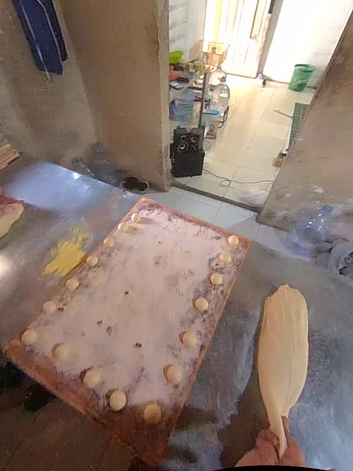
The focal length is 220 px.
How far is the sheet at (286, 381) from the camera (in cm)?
55.0
